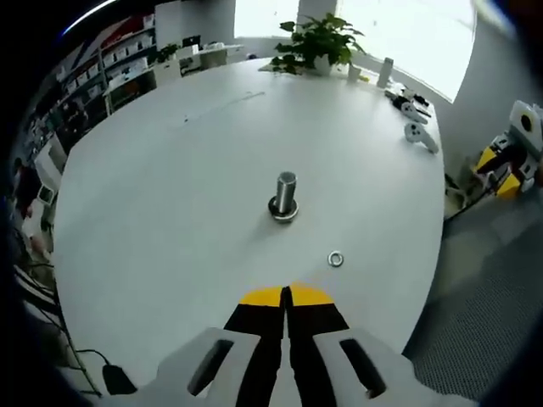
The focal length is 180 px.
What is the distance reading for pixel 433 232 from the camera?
0.763ft

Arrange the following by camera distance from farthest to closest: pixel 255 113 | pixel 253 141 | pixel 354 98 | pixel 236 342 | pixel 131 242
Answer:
pixel 354 98 → pixel 255 113 → pixel 253 141 → pixel 131 242 → pixel 236 342

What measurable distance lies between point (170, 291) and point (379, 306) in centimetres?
24.6

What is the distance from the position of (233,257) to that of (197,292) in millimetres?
60

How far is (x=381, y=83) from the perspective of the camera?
785mm

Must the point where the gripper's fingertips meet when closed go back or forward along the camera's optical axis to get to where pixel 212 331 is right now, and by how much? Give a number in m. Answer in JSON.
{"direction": "back", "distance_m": 0.071}

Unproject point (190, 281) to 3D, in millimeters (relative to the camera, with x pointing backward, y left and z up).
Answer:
(-171, 104, -85)

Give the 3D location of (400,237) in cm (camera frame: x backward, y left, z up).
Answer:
(-22.4, -17.6, -4.6)

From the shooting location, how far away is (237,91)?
18.99 inches

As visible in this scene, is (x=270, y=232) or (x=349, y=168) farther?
(x=349, y=168)

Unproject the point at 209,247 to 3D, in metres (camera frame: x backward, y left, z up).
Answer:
(-0.198, 0.087, -0.048)

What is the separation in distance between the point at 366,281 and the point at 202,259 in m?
0.198

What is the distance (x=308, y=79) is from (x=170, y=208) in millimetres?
745

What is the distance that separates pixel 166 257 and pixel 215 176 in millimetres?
140

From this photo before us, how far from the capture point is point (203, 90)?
1.655 ft

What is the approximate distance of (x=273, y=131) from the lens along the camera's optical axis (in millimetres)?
346

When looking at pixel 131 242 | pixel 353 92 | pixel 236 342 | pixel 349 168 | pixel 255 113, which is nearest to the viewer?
pixel 236 342

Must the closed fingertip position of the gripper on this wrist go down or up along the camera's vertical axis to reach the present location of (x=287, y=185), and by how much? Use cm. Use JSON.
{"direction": "up", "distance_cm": 7.2}

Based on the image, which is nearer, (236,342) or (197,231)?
(236,342)

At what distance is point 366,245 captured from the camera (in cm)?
21.5

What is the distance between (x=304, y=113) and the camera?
408 mm

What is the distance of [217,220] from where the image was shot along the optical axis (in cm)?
22.0

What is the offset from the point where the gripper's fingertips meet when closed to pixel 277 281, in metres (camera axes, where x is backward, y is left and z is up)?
(-0.059, 0.002, -0.031)

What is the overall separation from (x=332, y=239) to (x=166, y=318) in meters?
0.223

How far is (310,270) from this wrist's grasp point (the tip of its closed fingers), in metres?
0.080

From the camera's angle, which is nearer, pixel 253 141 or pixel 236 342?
pixel 236 342

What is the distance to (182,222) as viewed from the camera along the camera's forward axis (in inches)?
8.38
